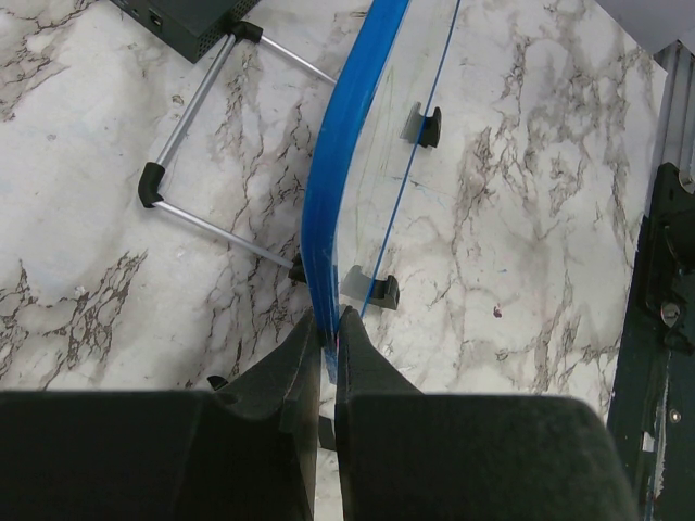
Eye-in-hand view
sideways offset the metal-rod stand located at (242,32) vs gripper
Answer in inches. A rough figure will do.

3 inches left

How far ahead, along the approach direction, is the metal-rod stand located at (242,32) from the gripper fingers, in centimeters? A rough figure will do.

23 centimeters

